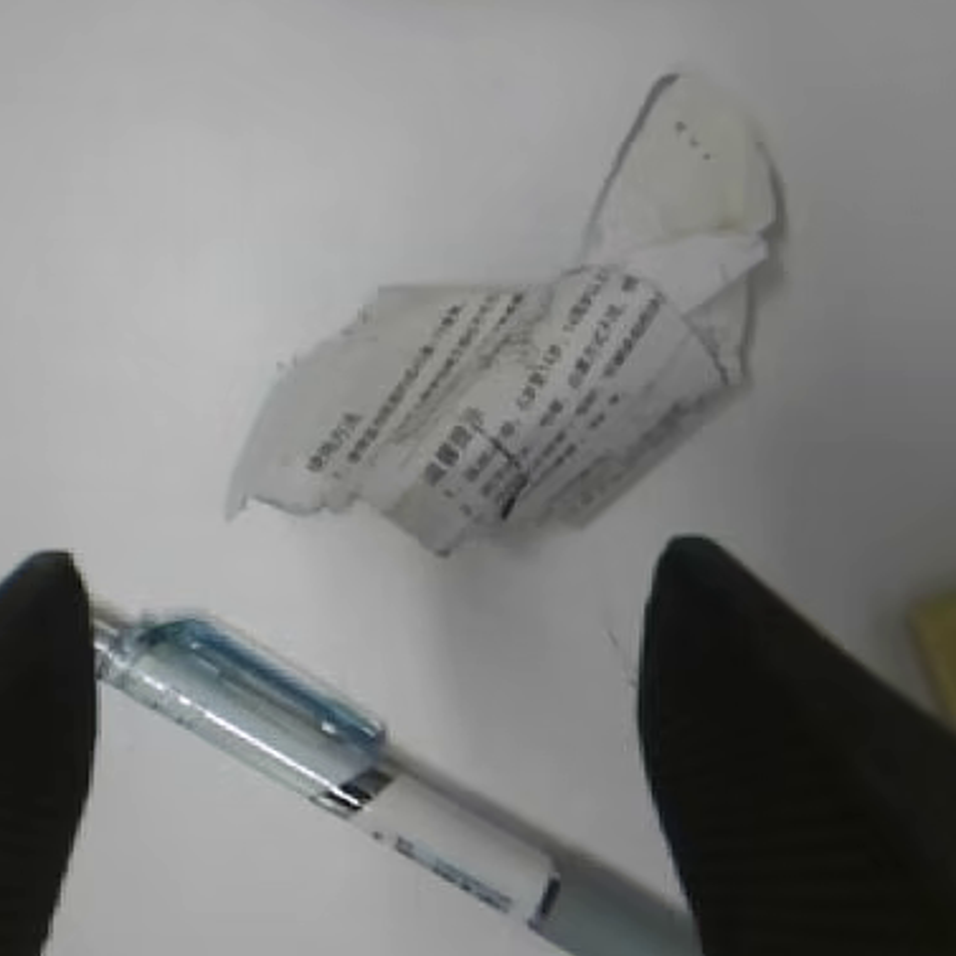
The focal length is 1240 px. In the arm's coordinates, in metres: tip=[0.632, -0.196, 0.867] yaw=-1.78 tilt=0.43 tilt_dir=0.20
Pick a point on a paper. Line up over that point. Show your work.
Paper: pixel (518, 401)
Where the gripper would land: (426, 554)
Error right in the picture ≈ 0.013 m
Error up in the picture ≈ 0.020 m
Picture right, in the arm's axes = (cos(yaw), sin(yaw)) = (cos(-1.78), sin(-1.78)) = (-0.208, -0.978)
Picture up, in the arm's axes = (-sin(yaw), cos(yaw)) = (0.978, -0.208)
Move = error right * picture right + error up * picture up = 0.013 * (-0.208, -0.978) + 0.020 * (0.978, -0.208) = (0.017, -0.017) m
Target = tip + move = (0.632, -0.196) + (0.017, -0.017) = (0.649, -0.213) m
Length of the move = sqrt(0.017^2 + (-0.017)^2) = 0.024 m
Already lined up (within 0.02 m)? 0.024 >= 0.02, so no
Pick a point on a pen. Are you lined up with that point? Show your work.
Pen: pixel (330, 769)
Where the gripper would land: (426, 554)
Error right in the picture ≈ -0.020 m
Error up in the picture ≈ -0.042 m
Picture right, in the arm's axes = (cos(yaw), sin(yaw)) = (cos(-1.78), sin(-1.78)) = (-0.208, -0.978)
Picture up, in the arm's axes = (-sin(yaw), cos(yaw)) = (0.978, -0.208)
Move = error right * picture right + error up * picture up = -0.020 * (-0.208, -0.978) + (-0.042) * (0.978, -0.208) = (-0.037, 0.028) m
Target = tip + move = (0.632, -0.196) + (-0.037, 0.028) = (0.595, -0.168) m
Length of the move = sqrt((-0.037)^2 + 0.028^2) = 0.046 m
Lined up (within 0.02 m)? 0.046 >= 0.02, so no
